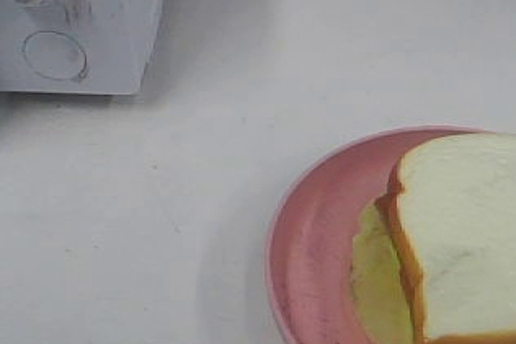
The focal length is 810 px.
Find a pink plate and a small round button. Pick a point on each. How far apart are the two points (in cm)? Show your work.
Pink plate: at (314, 225), depth ≈ 45.4 cm
Small round button: at (53, 54), depth ≈ 48.8 cm
Gap in the image plane ≈ 18.7 cm
Depth gap = 48.8 − 45.4 = 3.4 cm
Total distance = √(gap in the image plane² + depth gap²) = √(18.7² + 3.4²) = 19.0 cm
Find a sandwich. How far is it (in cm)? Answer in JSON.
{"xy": [495, 297], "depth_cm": 37.9}
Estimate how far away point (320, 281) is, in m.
0.436
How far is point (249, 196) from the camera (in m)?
0.485
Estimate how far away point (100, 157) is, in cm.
50.1
